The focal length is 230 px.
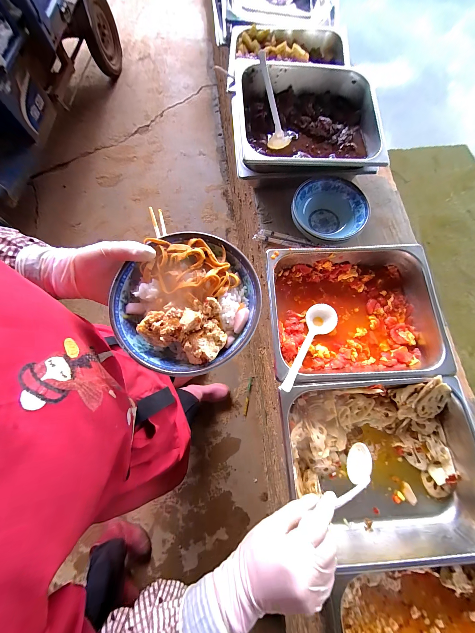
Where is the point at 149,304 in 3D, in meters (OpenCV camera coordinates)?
(-0.103, -0.014, 0.271)

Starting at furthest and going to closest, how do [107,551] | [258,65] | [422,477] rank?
[107,551] > [258,65] > [422,477]

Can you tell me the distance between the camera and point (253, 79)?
529 millimetres

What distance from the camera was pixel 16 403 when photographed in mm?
165

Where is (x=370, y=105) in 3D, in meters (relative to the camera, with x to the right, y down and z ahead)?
(0.306, -0.486, 0.532)

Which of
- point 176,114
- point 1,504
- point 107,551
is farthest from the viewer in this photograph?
point 176,114

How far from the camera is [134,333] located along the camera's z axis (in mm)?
260

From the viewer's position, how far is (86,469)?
194 millimetres

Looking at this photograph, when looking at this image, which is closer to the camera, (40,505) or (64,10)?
(40,505)

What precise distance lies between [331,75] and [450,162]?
1.215 metres

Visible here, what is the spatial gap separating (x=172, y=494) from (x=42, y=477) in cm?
133.0

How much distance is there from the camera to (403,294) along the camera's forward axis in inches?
19.78

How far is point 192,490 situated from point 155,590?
1.110 meters

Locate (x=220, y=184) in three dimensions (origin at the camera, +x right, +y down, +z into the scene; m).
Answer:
(-0.119, -0.933, 1.635)

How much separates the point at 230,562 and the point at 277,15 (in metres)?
1.275

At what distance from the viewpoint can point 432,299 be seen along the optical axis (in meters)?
0.456

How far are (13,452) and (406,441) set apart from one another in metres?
0.558

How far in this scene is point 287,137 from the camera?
0.538m

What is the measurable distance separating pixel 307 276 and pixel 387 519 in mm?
462

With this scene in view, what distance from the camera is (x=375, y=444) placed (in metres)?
0.431

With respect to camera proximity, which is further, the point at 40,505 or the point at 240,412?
the point at 240,412

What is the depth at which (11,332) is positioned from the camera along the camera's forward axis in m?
0.181
